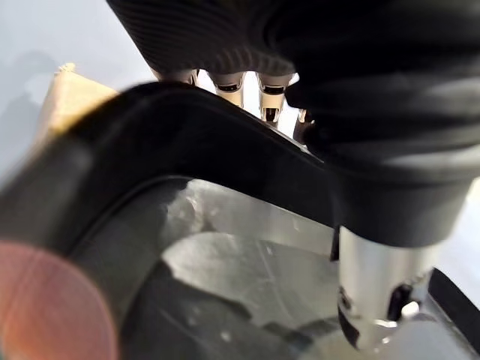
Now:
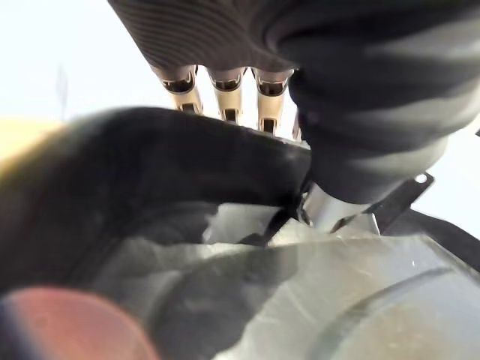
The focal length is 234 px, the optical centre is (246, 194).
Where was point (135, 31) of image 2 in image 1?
on the gripper
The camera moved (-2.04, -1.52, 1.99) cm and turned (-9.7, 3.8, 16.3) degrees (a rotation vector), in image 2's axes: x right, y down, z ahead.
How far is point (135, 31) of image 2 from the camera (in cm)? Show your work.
Same point in image 1: it moves with the camera, so can't triangulate
Estimated depth ~ 7.6 cm
